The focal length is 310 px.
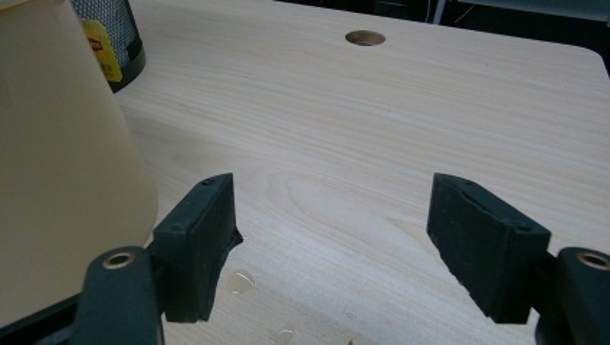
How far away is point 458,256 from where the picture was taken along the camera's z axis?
3.38 inches

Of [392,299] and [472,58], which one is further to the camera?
[472,58]

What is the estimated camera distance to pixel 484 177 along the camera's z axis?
21.4cm

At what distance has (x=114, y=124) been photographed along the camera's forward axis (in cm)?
14.2

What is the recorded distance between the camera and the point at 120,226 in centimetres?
15.6

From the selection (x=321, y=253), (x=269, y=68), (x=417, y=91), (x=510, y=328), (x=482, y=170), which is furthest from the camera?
(x=269, y=68)

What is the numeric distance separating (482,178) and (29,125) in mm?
240

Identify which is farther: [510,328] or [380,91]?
[380,91]

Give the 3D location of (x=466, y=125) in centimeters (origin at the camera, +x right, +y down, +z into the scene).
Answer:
(13.3, -3.8, 25.5)

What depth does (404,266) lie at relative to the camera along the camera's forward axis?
0.17 meters

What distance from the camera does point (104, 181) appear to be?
0.461ft

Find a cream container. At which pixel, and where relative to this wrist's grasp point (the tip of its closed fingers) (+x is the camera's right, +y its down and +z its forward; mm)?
(65, 157), offset (-99, -12, 5)

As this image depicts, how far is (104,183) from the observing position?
0.462 feet

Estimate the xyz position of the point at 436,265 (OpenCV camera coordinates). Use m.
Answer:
(0.071, 0.050, 0.167)

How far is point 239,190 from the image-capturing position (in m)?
0.21

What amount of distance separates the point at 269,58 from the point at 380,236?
0.25 metres

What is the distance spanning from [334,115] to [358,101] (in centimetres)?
3.2

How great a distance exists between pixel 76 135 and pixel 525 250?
0.488 ft
